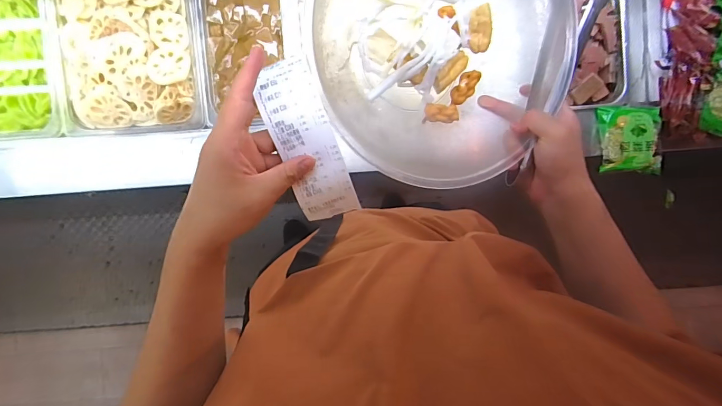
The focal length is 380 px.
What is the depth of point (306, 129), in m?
0.36
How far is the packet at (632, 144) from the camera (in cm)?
83.7
